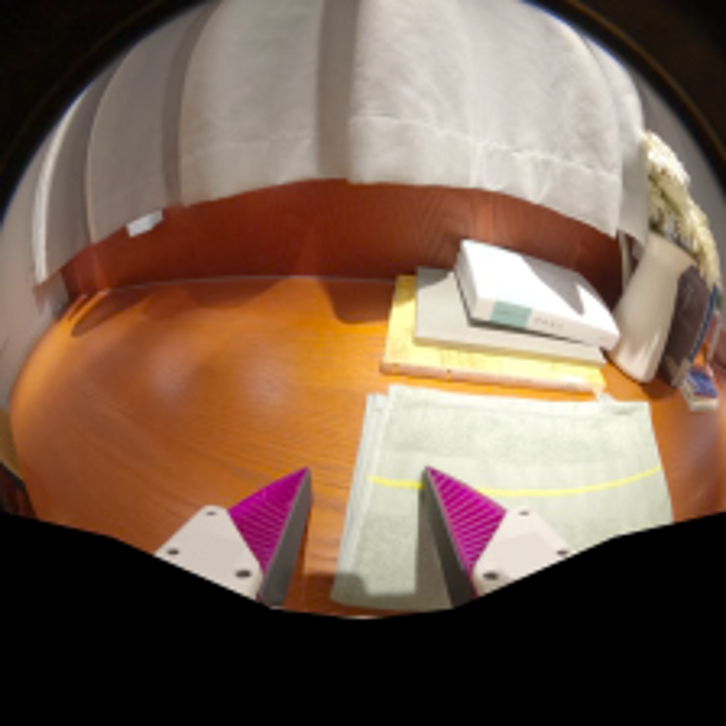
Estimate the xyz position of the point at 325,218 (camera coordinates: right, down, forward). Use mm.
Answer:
(-58, -220, 394)

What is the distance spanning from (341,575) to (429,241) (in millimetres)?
416

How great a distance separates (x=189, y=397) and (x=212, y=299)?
0.23 meters

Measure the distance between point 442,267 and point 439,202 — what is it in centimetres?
10.3

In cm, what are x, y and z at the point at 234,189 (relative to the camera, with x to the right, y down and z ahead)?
(-14.9, -20.1, 25.9)

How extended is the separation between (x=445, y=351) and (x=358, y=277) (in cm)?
22.7

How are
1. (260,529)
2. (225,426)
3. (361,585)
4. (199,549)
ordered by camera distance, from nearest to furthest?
(199,549), (260,529), (361,585), (225,426)

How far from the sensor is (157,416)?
0.801 ft

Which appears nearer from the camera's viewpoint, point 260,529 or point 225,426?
point 260,529

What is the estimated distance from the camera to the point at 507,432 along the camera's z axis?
219 mm

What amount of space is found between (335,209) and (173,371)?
323 millimetres

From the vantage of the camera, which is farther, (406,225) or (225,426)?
(406,225)

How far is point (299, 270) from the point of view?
1.509 ft

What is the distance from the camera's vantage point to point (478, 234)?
365mm

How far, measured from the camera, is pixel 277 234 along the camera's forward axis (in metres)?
0.42

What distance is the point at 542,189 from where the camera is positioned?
24.1 cm

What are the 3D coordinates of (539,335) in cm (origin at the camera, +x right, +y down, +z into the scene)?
(20.3, -3.1, 28.1)

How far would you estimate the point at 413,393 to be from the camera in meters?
0.26

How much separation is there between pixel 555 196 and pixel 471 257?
14.3cm

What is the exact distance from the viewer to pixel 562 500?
0.16 m

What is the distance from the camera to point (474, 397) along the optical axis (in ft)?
0.82

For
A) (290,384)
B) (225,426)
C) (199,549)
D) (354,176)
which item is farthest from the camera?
(290,384)

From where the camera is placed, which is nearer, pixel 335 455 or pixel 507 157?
pixel 335 455
